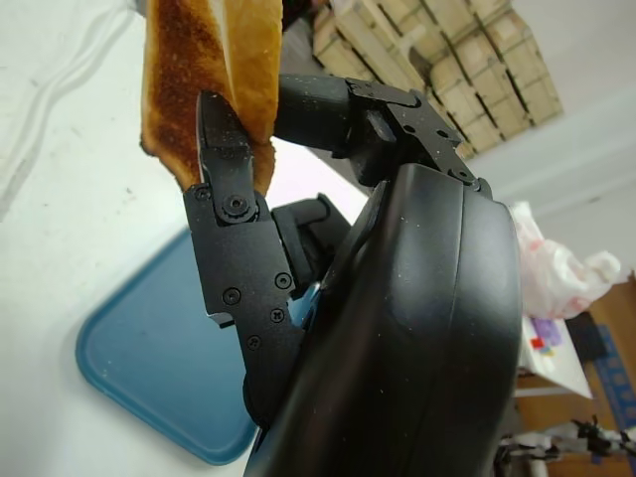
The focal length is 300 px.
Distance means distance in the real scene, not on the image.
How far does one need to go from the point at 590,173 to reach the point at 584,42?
4.462ft

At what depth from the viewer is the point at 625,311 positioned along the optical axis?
2575mm

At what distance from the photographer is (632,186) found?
3052 mm

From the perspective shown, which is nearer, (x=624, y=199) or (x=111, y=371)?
(x=111, y=371)

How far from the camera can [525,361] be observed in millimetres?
1359

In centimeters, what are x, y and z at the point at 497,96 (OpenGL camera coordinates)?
(177.1, 130.1, -280.9)

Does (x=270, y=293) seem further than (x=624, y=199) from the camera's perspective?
No

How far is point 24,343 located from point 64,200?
0.114m

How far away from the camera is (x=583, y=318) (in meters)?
2.626

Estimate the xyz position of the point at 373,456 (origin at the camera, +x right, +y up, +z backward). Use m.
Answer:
(0.010, -0.036, -0.048)

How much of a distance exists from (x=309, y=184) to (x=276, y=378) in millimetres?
435

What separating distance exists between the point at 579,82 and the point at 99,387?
3876 millimetres

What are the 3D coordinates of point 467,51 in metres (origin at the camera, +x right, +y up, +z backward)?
(1.411, 1.642, -2.658)

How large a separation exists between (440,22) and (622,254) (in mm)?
2804

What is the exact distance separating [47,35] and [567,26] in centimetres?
360.5

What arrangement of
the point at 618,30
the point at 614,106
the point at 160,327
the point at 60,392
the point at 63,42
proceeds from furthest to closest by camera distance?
the point at 614,106 > the point at 618,30 > the point at 63,42 > the point at 160,327 > the point at 60,392

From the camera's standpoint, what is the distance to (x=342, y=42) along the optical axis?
248.0 cm

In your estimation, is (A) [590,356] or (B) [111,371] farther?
(A) [590,356]

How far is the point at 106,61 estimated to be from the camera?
12.98 inches

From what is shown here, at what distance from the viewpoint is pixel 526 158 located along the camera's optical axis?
10.726 feet

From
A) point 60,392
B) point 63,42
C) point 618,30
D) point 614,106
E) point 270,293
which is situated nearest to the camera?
point 270,293

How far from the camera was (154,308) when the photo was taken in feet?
0.827

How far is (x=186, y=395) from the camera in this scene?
0.789 feet
